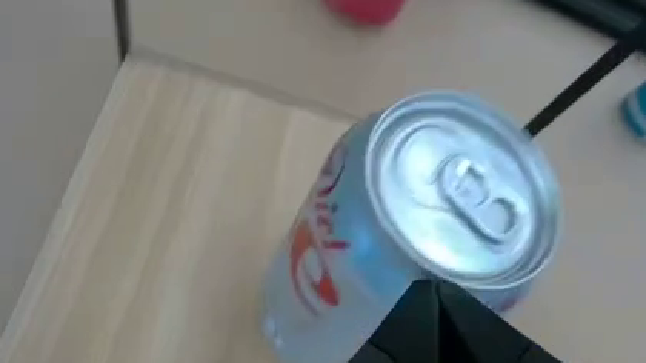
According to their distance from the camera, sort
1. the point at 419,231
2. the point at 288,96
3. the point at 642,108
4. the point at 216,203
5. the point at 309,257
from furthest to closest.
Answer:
the point at 642,108 → the point at 288,96 → the point at 216,203 → the point at 309,257 → the point at 419,231

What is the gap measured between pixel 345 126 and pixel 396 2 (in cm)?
12.7

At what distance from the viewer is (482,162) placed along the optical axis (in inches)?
4.87

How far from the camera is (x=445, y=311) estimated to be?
0.084 m

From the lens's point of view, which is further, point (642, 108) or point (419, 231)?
point (642, 108)

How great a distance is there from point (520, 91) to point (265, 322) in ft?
0.951

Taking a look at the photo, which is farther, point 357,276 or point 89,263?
point 89,263

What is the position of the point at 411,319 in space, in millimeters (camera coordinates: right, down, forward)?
(15, 23, 80)

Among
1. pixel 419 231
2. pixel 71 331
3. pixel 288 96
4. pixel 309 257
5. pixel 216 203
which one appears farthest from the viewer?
pixel 288 96

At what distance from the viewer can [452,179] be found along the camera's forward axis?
0.117m

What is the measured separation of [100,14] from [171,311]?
0.653 feet

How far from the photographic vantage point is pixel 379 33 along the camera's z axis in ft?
1.214

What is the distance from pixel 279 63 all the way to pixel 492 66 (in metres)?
0.173

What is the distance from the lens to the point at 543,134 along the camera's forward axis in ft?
1.218

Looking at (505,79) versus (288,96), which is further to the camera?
(505,79)

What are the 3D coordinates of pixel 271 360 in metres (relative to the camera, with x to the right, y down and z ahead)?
(-0.020, 0.071, 0.196)

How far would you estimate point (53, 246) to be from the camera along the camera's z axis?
0.664 feet

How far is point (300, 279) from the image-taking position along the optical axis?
150 mm

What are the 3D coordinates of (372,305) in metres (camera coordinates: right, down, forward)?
(0.013, 0.031, 0.124)

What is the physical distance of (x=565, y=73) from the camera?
412 mm

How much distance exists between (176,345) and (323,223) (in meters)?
0.096

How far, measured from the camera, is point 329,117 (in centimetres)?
26.3
